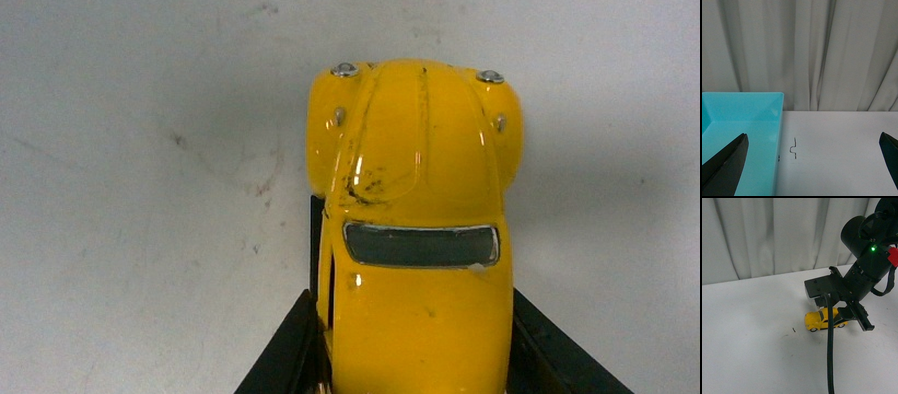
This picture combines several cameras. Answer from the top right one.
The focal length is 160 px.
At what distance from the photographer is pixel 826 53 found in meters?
0.447

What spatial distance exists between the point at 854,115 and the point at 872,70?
0.516ft

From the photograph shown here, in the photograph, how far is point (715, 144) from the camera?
1.400 ft

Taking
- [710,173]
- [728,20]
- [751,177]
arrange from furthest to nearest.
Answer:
[728,20] → [751,177] → [710,173]

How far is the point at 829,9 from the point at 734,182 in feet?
1.419

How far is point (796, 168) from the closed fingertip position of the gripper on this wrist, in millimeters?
310

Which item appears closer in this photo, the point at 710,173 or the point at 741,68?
the point at 710,173

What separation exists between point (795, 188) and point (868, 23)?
41.6 centimetres

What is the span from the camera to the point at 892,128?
1.643 ft

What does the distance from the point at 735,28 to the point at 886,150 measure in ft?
1.469

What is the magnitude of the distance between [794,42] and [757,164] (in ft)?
1.032

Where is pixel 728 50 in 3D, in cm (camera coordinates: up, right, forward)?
(12.6, -19.2, 43.2)

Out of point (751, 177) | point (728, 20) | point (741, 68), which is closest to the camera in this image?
point (751, 177)

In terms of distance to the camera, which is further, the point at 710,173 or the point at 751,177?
the point at 751,177

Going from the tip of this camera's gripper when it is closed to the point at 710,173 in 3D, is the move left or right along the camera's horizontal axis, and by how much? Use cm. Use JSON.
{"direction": "left", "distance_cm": 4.4}

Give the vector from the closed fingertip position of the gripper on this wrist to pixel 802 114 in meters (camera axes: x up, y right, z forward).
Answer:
(-0.033, 0.001, 0.451)

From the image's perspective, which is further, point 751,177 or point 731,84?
point 731,84

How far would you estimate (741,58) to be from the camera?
0.464 metres

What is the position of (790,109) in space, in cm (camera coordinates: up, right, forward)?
(-4.2, -3.5, 57.1)

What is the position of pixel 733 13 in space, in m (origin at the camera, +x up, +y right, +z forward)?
(0.212, -0.167, 0.403)

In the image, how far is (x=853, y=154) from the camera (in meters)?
0.416

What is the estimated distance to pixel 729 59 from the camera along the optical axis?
44.3 cm

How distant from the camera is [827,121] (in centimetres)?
52.1

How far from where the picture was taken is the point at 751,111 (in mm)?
486

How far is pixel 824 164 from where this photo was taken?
389 millimetres

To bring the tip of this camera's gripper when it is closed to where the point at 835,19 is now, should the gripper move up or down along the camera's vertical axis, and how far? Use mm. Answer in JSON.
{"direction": "up", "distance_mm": 215}
